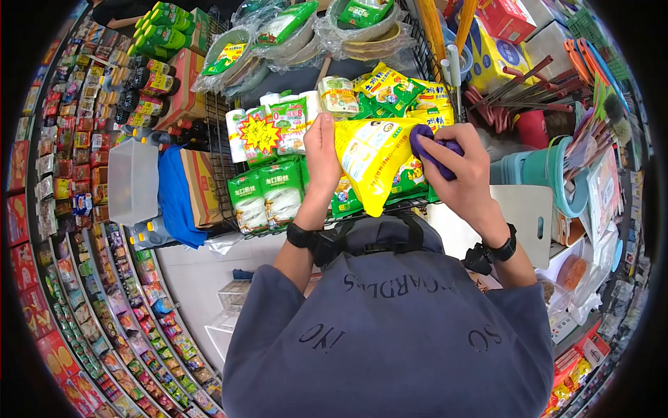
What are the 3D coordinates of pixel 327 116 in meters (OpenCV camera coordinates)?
(-0.008, -0.142, 0.308)

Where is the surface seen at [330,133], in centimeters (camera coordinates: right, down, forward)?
(-0.4, -11.3, 31.0)

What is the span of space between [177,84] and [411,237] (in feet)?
2.848

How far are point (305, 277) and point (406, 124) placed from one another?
1.056 feet

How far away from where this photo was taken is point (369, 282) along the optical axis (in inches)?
12.28

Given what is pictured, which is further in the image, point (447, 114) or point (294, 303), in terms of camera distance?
point (447, 114)

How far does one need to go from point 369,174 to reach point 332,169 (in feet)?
0.210

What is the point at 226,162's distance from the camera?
0.823 metres

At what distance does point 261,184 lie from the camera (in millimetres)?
659

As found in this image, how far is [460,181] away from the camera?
0.728 feet

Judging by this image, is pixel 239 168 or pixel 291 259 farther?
pixel 239 168

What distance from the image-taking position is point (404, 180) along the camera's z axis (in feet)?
1.972

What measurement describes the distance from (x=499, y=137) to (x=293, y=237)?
1.501 metres

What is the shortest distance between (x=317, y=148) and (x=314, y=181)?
51mm

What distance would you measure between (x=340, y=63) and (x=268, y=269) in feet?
2.384

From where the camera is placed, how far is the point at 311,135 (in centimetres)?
31.2

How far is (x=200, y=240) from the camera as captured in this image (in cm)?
68.8

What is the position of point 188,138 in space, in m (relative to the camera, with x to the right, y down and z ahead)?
(-0.595, -0.291, 0.701)

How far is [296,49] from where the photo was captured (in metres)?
0.518

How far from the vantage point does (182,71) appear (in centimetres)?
52.5

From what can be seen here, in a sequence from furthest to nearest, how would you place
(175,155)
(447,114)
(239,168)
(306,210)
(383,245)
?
1. (239,168)
2. (175,155)
3. (447,114)
4. (383,245)
5. (306,210)

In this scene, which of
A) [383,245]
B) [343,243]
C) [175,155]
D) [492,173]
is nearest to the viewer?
[383,245]

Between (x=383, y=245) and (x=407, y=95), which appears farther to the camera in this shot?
(x=407, y=95)
